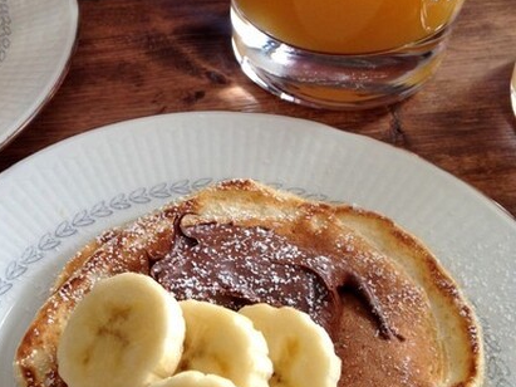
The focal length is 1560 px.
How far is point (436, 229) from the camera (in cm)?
42.1
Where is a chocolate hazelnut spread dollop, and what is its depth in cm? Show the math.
Location: (261, 272)
Opposite edges: (158, 256), (377, 299)
Span in the image = √((377 - 158)² + (299 - 256)²) = 223 px
Actual span ≈ 5.7 cm
Distance from the camera = focal length · actual span / span in the image = 1560 · 5.7 / 223 = 39.9 cm
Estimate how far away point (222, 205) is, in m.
0.421
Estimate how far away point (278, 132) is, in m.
0.445
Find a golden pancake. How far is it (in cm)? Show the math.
Location: (369, 338)
Opposite edges: (15, 361), (482, 361)
Span in the image = 482 - 15 = 467 px
Actual span ≈ 11.5 cm
Distance from the camera = focal length · actual span / span in the image = 1560 · 11.5 / 467 = 38.4 cm
